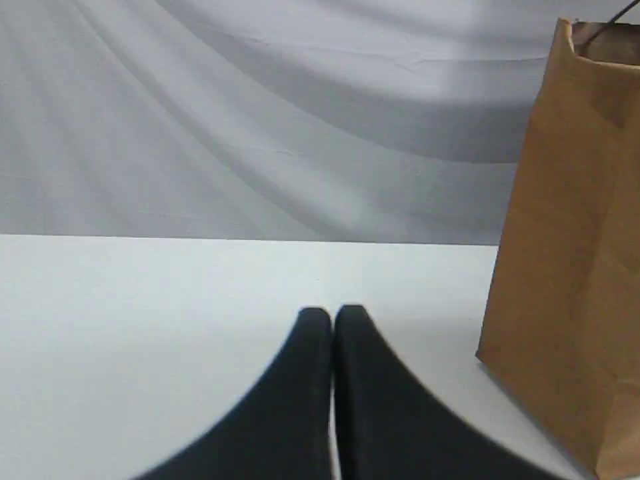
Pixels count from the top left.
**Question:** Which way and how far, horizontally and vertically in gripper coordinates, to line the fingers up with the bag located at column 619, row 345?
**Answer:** Right by 0.163 meters, then down by 0.117 meters.

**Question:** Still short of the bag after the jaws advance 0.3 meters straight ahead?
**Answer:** No.

